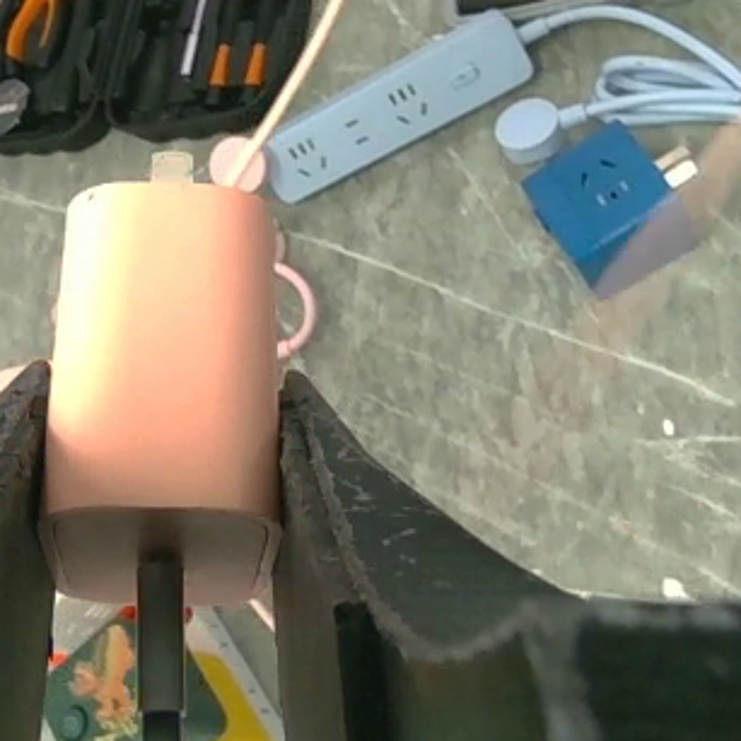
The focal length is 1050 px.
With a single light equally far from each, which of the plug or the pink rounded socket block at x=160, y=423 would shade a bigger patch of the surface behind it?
the plug
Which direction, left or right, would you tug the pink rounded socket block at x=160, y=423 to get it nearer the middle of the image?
right
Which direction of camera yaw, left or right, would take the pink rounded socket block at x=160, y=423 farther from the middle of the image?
right
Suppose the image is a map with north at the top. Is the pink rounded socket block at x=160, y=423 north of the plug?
no
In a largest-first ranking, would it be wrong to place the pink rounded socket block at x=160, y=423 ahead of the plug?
yes
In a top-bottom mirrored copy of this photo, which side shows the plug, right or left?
right
